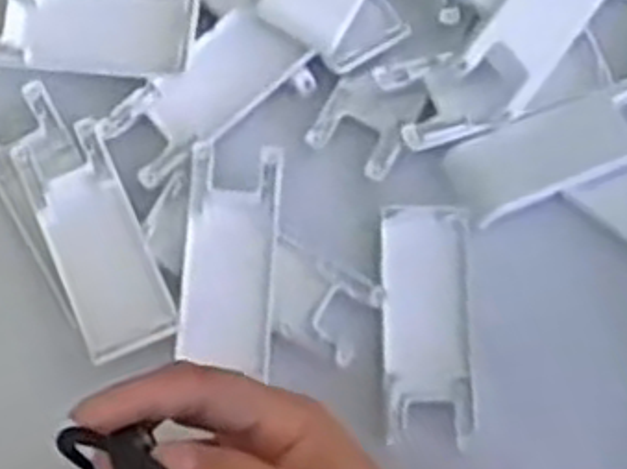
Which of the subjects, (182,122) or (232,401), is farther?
(182,122)

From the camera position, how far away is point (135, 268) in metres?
0.494

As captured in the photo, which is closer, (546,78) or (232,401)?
(232,401)

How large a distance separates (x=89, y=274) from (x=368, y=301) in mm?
117

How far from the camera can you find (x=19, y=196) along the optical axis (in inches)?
19.83

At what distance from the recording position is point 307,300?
501 millimetres

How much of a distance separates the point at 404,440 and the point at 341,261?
80 millimetres

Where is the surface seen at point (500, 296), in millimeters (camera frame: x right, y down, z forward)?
(80, 27, 513)

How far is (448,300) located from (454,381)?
3.5 cm

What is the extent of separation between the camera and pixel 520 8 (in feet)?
1.716

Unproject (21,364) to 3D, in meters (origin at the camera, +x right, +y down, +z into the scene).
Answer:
(-0.123, 0.055, 0.501)

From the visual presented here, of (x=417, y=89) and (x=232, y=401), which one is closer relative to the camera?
(x=232, y=401)

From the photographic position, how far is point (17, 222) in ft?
1.662

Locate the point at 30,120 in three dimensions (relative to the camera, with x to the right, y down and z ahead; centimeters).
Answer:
(-12.2, -4.9, 51.6)

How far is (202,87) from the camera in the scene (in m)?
0.518

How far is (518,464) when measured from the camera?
0.493m

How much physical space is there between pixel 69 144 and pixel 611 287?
241 millimetres

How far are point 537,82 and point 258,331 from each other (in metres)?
0.161

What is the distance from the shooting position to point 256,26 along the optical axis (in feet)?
1.700

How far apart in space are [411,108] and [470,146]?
3.1 cm

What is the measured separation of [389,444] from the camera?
48.5cm
